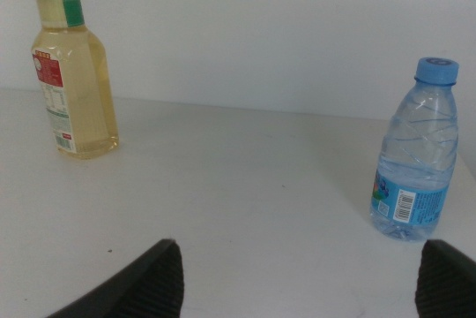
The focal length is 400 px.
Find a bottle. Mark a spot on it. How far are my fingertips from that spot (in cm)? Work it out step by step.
Where the fingertips would meet: at (304, 264), depth ≈ 11.9 cm
Bottle: at (418, 153), depth ≈ 34.3 cm
Ahead = object depth - fingertip depth = 34.3 - 11.9 = 22.4 cm
Right of the fingertips ≈ 11.0 cm
Down from the fingertips ≈ -3.6 cm
Straight-line distance = √(ahead² + right² + down²) = √(22.4² + 11.0² + (-3.6)²) = 25.2 cm
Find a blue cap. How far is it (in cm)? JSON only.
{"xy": [437, 70], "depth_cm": 31.4}
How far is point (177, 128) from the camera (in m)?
0.566
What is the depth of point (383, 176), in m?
0.367
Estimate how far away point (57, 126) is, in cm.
45.4
